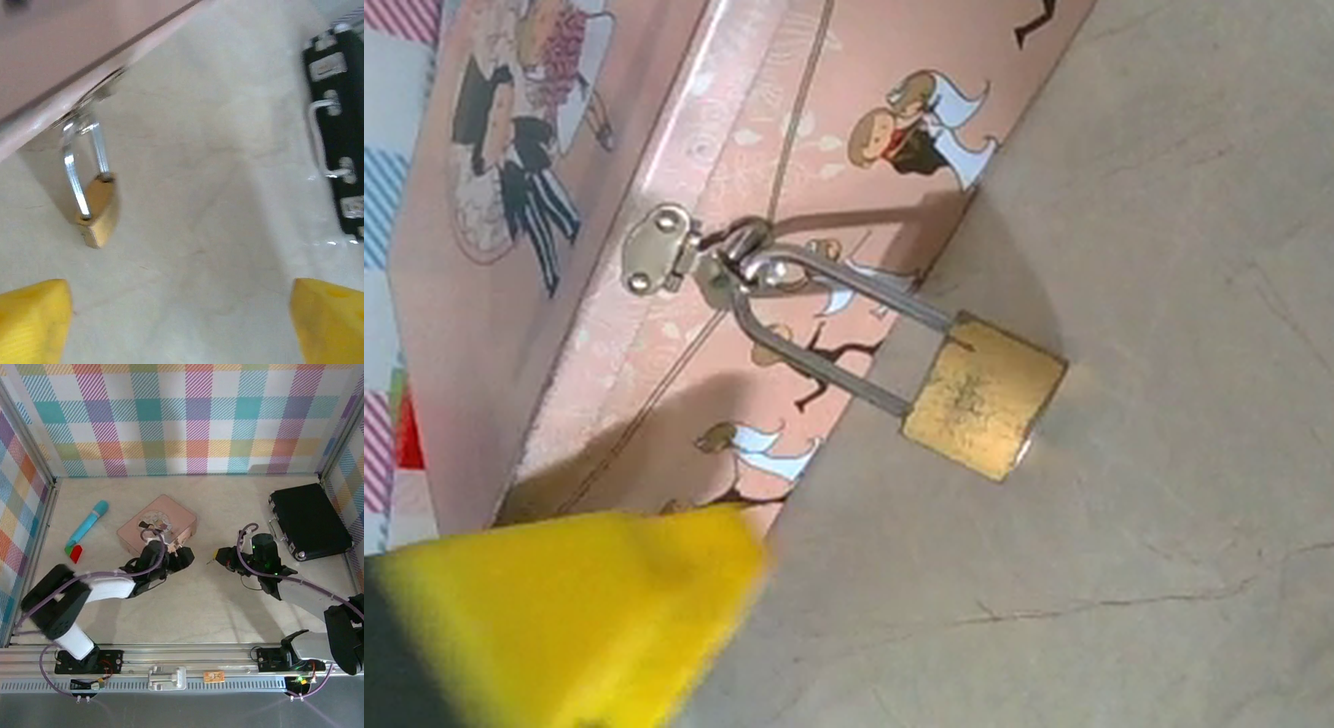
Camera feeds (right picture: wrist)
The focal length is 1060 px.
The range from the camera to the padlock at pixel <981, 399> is 22.5 centimeters.
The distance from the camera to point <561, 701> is 14.0 centimeters.
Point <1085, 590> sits 21.9 centimeters from the camera.
